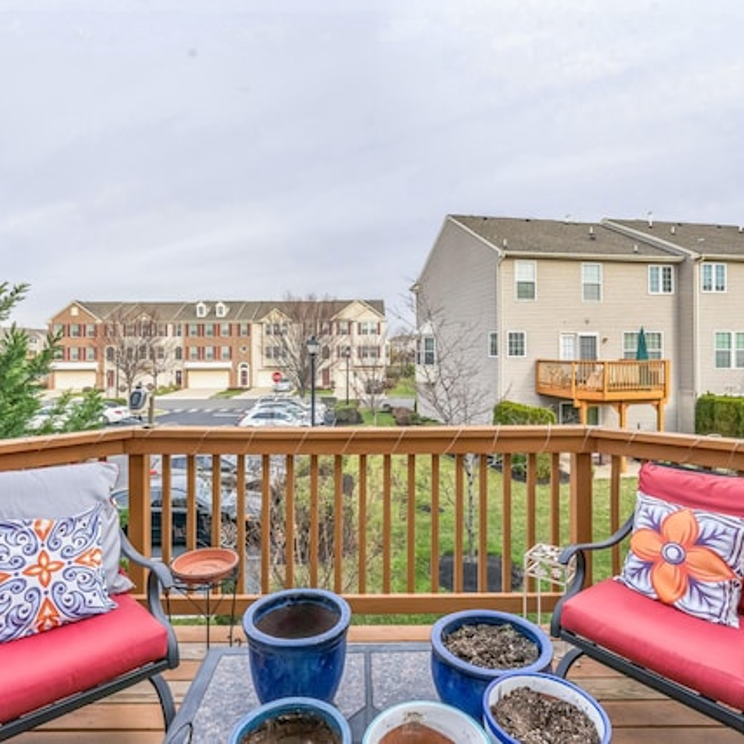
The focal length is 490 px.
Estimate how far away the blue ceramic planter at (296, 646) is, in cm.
106.4
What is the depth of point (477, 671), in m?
1.03
